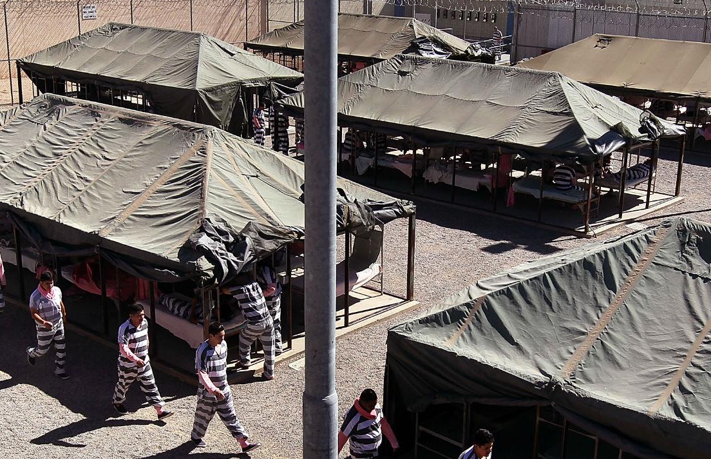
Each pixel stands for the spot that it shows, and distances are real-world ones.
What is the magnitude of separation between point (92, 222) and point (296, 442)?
462cm

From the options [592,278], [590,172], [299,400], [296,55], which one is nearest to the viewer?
[592,278]

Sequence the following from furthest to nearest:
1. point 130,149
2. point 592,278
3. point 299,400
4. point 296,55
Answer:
point 296,55
point 130,149
point 299,400
point 592,278

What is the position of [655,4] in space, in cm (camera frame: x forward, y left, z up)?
(4189, -1193, 887)

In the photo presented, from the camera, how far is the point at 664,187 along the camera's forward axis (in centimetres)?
2331

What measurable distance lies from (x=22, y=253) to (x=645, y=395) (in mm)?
10542

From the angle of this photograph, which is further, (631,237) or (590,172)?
(590,172)

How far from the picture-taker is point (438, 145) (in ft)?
68.4

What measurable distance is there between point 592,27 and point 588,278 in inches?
1057

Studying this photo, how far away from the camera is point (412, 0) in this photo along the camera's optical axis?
45.7m

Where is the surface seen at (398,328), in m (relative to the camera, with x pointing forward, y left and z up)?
(10.75, -0.45, -1.03)

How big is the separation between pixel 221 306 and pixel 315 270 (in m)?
8.31

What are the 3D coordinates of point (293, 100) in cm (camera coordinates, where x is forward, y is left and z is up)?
(2321, 137, 284)

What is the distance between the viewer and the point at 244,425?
11.7m

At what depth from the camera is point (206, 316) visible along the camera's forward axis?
12745 millimetres

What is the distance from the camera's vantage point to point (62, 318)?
12813 mm

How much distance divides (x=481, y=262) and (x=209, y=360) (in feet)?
26.3

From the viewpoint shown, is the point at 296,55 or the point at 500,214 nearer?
the point at 500,214

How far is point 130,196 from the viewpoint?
14.4 metres

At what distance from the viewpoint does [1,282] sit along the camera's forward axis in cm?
1427

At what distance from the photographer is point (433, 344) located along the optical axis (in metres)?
10.3

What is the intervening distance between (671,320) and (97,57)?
870 inches

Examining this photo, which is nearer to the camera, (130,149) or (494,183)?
(130,149)
